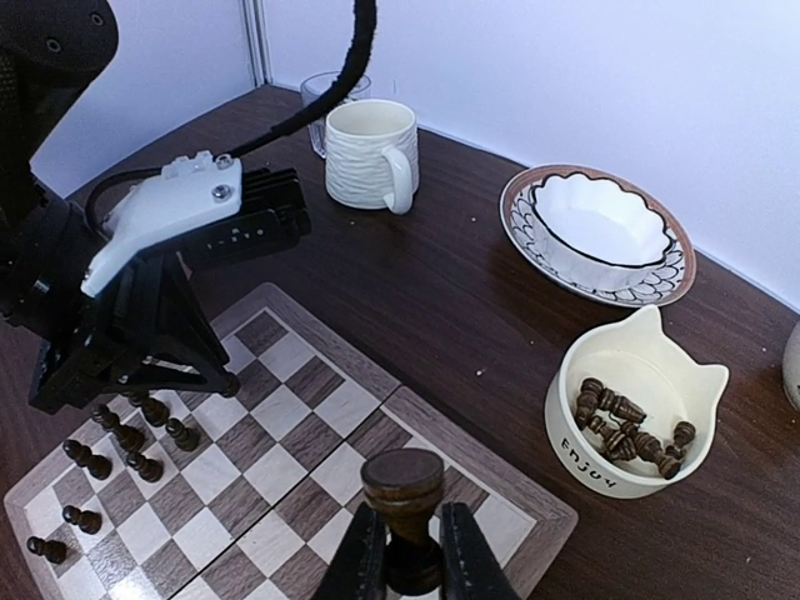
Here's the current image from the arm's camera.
I'm about to grab the white mug. How wide is it? Round it.
about 9cm
Camera-wise, the pawn at [151, 469] or the white mug, which is closer?
the pawn
In the actual world, the white mug at [379, 171] is how far from the pawn at [151, 469]? Round it.
about 32cm
Give me the depth of the cream cat bowl at [629, 355]. Round it.
about 30cm
